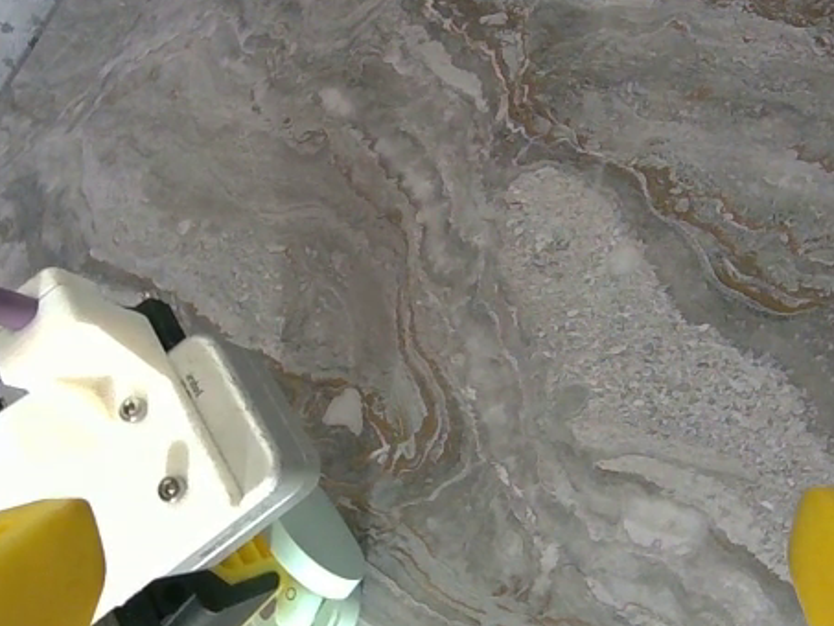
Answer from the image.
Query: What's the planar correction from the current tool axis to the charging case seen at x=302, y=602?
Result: left 4.7 centimeters and down 13.7 centimeters
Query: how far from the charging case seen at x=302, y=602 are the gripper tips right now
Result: about 17.5 centimeters
